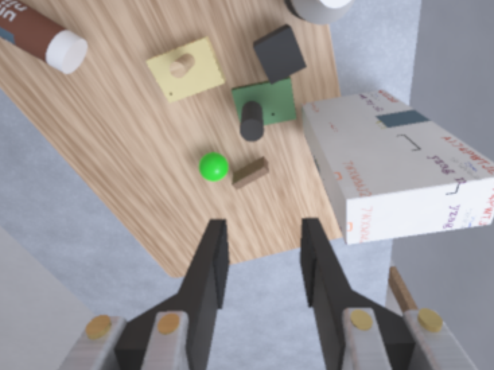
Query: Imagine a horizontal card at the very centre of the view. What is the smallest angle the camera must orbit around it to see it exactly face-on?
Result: 37°.
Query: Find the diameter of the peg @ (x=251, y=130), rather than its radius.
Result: 28 mm.
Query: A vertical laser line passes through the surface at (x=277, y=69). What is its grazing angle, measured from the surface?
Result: 90°.
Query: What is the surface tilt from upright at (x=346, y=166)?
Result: 0°.
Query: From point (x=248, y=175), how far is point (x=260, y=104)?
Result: 104 mm.
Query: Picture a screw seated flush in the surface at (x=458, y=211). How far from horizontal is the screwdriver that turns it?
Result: 90°.
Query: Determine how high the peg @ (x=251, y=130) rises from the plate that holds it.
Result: 62 mm.
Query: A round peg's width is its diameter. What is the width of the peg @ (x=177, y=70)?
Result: 16 mm.
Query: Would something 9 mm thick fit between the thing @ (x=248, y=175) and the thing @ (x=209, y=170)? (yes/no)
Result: Yes.
